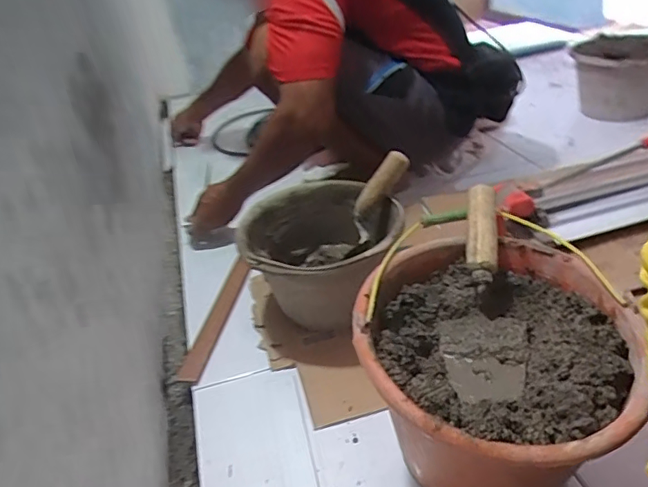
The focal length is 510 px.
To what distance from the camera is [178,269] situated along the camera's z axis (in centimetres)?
109.3

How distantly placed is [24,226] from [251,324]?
1.540 ft

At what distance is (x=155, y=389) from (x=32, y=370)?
346 mm

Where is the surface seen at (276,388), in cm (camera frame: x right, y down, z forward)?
(-6.6, 20.1, 71.6)

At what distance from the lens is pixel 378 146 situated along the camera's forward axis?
1.02 m

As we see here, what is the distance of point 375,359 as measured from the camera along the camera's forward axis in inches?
18.72

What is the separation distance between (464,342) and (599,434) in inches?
6.77

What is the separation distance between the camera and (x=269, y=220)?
84.3 centimetres

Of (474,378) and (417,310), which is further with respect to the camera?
(417,310)

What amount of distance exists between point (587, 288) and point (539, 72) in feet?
4.35

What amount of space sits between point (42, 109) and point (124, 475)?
0.36 metres

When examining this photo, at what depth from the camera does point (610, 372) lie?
1.491 ft

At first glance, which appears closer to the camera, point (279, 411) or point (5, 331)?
point (5, 331)

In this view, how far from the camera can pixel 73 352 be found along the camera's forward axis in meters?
0.43

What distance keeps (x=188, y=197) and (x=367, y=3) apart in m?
0.77

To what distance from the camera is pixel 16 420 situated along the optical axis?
30.2 cm

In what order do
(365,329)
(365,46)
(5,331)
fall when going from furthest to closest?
1. (365,46)
2. (365,329)
3. (5,331)

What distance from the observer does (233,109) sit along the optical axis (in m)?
1.61

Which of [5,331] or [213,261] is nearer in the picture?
[5,331]

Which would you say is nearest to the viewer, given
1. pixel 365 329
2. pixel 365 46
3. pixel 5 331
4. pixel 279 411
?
pixel 5 331

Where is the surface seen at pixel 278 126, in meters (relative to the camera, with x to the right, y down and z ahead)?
(-0.079, -0.199, 0.879)

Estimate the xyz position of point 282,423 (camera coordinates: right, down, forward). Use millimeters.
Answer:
(-54, 233, 669)

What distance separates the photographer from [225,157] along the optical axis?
1.44 metres
